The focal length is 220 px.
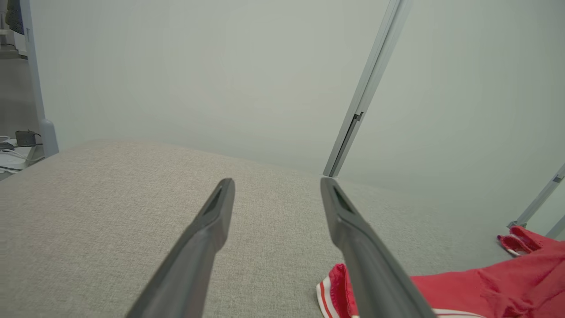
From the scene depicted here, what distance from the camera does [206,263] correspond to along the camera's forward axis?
6.8 centimetres

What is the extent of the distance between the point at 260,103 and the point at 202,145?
0.23 metres

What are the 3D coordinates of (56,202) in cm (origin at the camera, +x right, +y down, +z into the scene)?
(-26.0, 5.7, 24.1)

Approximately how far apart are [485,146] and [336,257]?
893mm

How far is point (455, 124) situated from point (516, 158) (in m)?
0.34

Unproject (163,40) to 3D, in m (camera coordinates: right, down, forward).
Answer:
(-0.315, -0.304, 0.573)

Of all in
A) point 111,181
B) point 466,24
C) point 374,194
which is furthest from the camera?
point 466,24

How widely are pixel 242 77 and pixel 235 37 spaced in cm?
10.6

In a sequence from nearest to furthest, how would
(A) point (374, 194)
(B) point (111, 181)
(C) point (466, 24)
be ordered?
(B) point (111, 181) < (A) point (374, 194) < (C) point (466, 24)

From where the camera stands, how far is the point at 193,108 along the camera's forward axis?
2.152 ft

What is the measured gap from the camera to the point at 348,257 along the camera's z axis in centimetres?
7.2

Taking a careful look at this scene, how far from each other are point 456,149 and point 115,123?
117.5cm

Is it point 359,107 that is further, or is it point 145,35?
point 359,107

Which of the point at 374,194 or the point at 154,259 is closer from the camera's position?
the point at 154,259

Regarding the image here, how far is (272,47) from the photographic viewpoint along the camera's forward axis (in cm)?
60.4

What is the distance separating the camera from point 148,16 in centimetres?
54.3

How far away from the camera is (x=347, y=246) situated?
73mm

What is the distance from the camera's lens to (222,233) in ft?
0.27

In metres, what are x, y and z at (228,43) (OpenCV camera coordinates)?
(-0.141, -0.303, 0.590)

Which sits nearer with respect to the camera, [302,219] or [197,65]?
[302,219]

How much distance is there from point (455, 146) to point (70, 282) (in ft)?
3.40

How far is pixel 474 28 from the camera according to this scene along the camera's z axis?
0.61 metres

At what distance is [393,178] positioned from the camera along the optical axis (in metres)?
0.83
